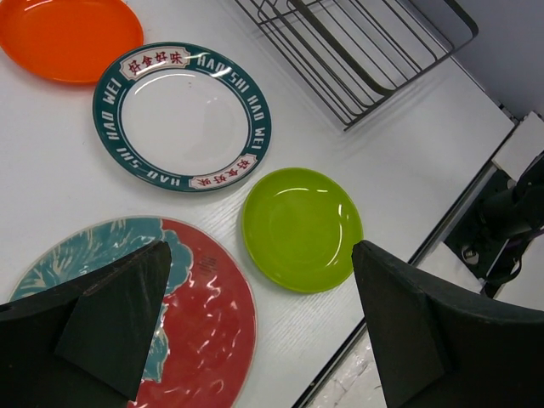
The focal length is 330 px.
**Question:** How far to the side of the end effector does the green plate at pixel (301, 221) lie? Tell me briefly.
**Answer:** Should be 0.038 m to the right.

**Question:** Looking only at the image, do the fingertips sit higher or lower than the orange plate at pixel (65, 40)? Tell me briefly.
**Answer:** The fingertips are lower in the image.

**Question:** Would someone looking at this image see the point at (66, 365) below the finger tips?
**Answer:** Yes.

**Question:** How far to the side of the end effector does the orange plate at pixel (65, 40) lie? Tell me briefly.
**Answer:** Should be 0.237 m to the left.

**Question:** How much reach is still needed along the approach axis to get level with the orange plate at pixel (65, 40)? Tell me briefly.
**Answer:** 0.312 m along the approach axis.

